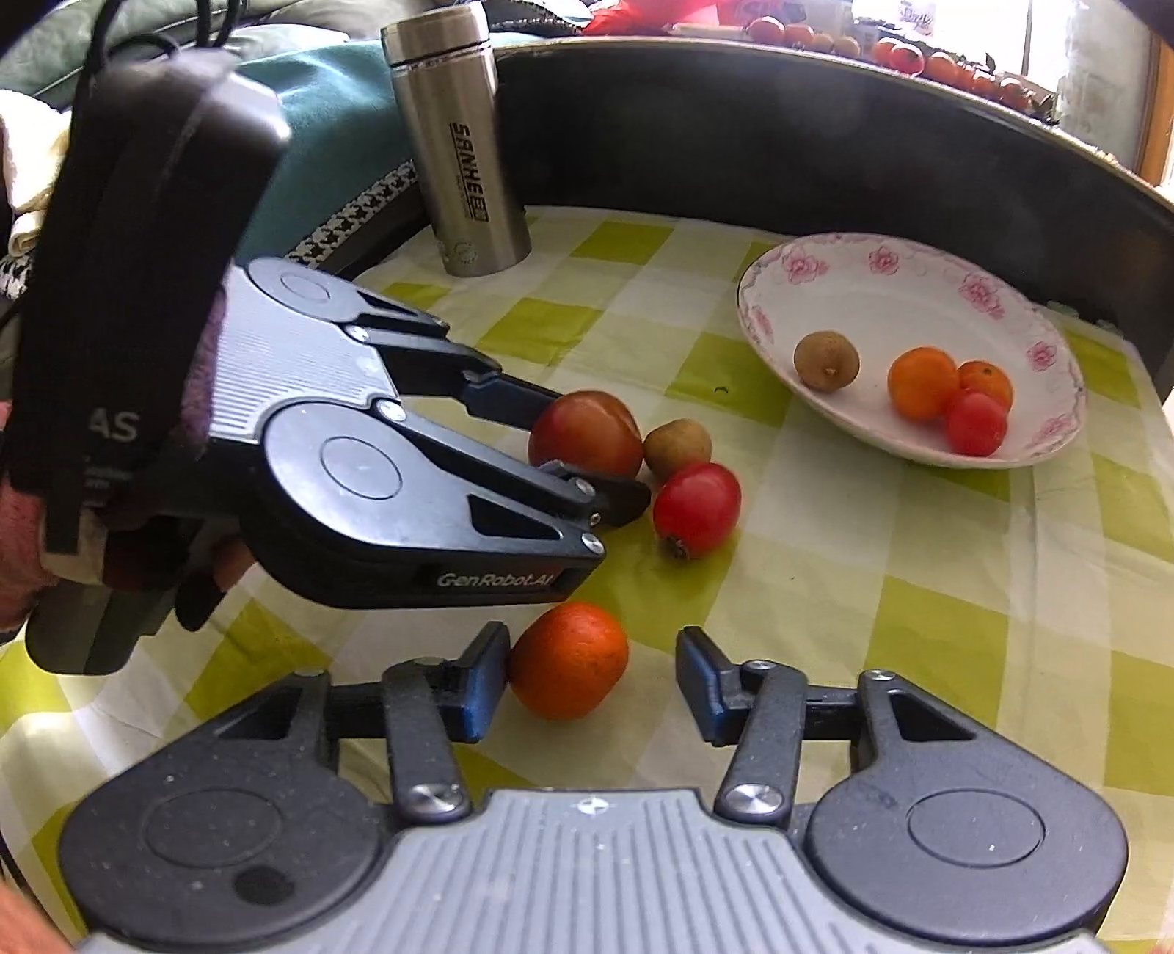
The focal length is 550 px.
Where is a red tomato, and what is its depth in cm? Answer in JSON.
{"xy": [698, 501], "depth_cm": 18.2}
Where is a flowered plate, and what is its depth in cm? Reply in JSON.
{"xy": [894, 296], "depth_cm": 26.3}
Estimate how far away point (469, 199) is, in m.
0.30
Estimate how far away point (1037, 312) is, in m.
0.21
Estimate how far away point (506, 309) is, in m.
0.31
